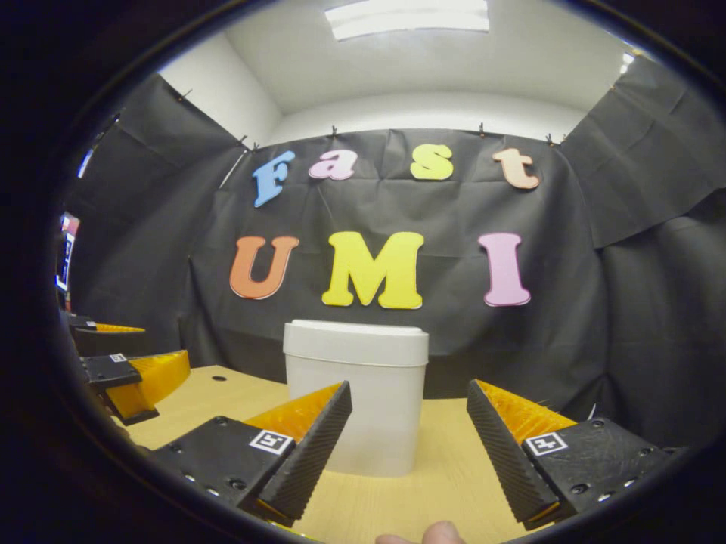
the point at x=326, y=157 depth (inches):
43
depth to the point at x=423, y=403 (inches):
25
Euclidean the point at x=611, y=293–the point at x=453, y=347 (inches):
26
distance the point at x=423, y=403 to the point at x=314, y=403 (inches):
27
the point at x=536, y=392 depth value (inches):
23
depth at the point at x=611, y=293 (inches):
20
